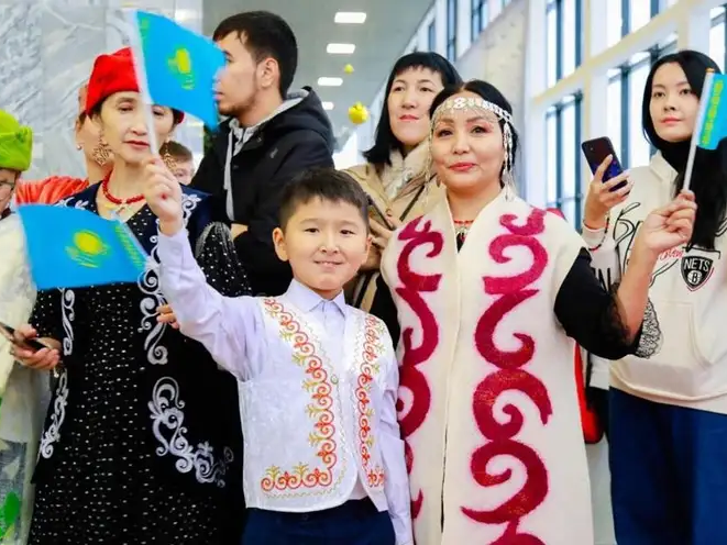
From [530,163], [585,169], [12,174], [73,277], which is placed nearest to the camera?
[73,277]

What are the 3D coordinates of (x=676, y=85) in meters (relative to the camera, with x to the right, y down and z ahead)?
(0.78, -0.47, 2.09)

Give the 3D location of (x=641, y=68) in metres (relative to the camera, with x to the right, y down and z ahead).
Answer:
(2.55, -1.87, 7.66)

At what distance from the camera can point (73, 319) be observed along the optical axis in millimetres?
1687

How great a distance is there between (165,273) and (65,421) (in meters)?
0.48

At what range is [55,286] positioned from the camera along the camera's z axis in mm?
1460

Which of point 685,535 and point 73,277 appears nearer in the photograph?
point 73,277

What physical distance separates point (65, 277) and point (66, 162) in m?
2.62

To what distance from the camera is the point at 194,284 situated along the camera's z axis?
4.65 ft

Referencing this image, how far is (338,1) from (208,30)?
7.41 feet

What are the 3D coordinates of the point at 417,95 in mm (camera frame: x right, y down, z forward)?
(139, -459, 2146)

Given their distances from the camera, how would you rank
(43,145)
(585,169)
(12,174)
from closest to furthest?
(12,174), (43,145), (585,169)

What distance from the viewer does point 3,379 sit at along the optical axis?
1745 mm

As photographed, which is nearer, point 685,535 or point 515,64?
point 685,535

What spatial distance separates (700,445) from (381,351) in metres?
0.88

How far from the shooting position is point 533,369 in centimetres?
160

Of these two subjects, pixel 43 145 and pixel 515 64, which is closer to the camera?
pixel 43 145

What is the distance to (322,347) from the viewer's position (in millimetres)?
1587

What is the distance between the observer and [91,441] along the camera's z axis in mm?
1619

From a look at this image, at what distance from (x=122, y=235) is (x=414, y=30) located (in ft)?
39.8

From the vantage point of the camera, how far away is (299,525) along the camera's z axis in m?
1.51

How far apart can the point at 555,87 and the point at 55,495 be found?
8382 mm

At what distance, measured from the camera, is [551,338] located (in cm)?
162
